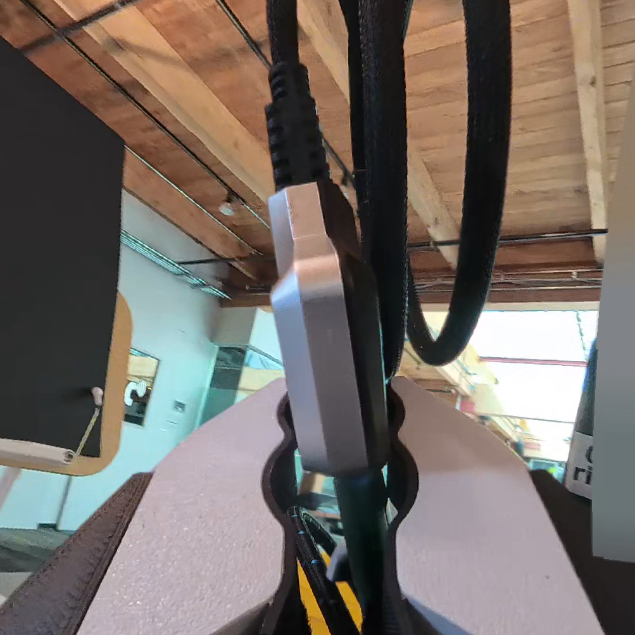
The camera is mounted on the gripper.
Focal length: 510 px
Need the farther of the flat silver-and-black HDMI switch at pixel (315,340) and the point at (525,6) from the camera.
the point at (525,6)

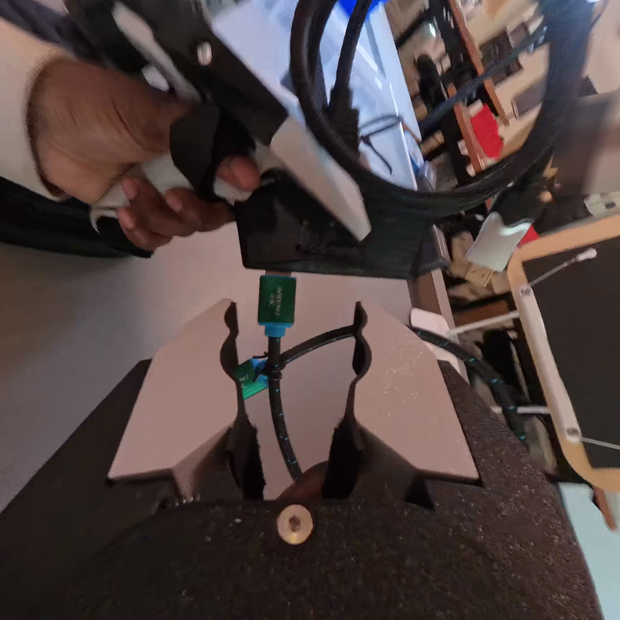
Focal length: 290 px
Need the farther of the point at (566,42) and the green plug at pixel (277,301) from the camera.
the green plug at pixel (277,301)

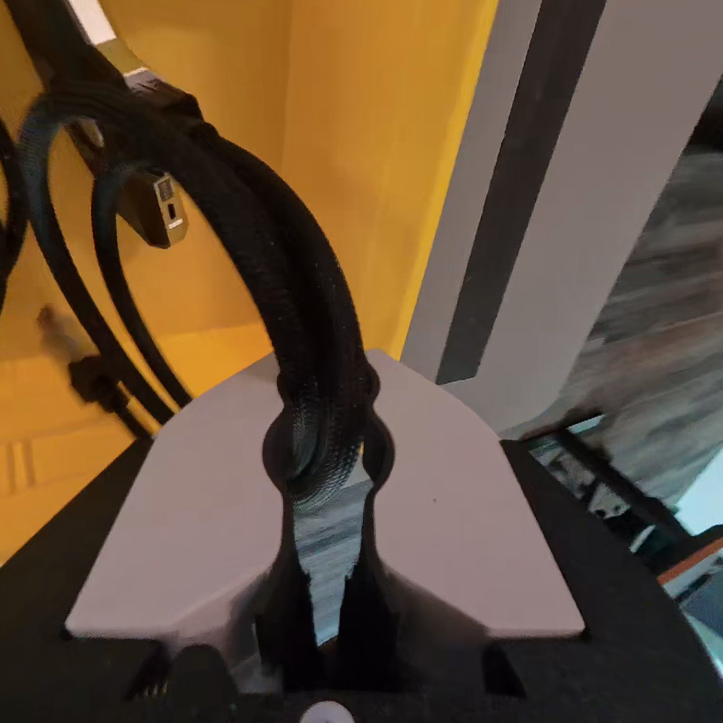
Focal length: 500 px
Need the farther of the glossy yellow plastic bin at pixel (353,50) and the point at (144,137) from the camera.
the glossy yellow plastic bin at pixel (353,50)

